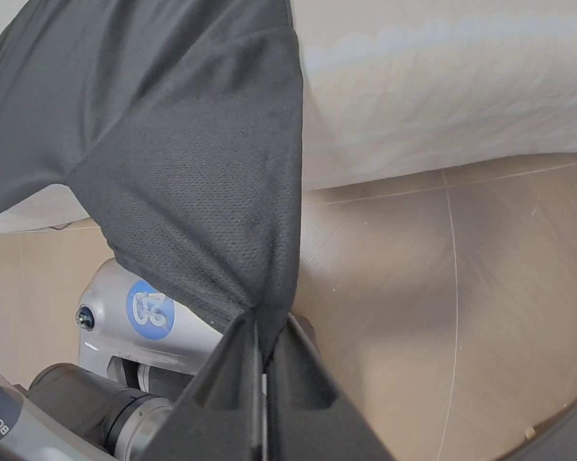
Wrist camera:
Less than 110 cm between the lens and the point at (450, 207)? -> yes
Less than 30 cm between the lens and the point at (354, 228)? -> no
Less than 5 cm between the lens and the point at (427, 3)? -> no
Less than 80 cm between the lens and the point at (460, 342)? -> yes
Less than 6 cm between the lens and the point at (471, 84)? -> no
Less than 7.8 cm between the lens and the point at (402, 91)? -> no
